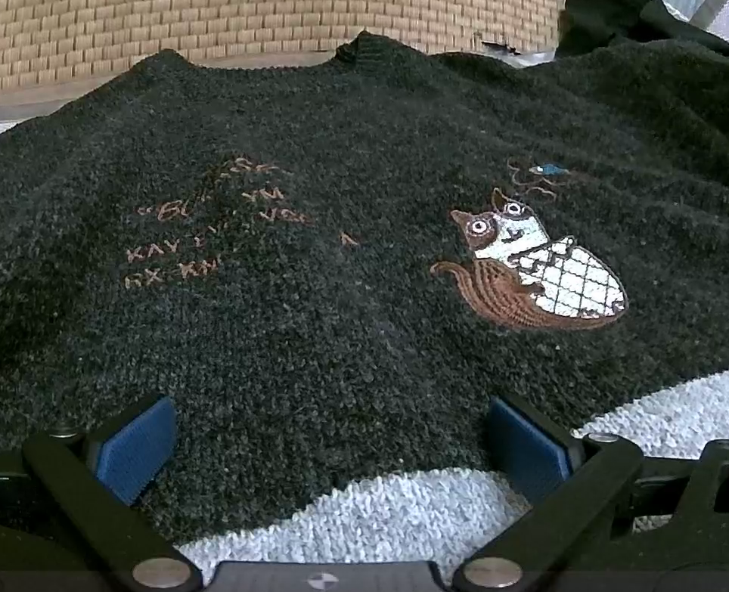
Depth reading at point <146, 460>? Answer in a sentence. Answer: Its depth is about 12.2 cm.
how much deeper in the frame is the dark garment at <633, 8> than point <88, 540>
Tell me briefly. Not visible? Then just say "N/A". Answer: 42.6 cm, approximately.
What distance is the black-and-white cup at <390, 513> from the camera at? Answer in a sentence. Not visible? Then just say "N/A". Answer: N/A
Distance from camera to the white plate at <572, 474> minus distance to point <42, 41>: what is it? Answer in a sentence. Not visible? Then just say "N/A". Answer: N/A
